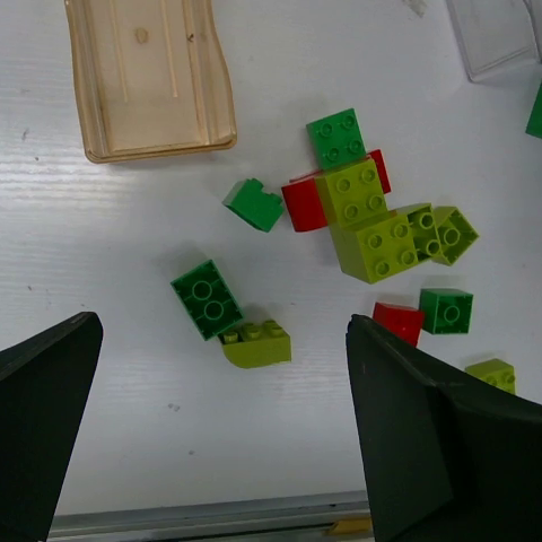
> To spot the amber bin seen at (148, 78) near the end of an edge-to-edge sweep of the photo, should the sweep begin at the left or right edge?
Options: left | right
right
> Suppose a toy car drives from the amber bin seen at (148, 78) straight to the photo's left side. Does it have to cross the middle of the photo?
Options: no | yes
no
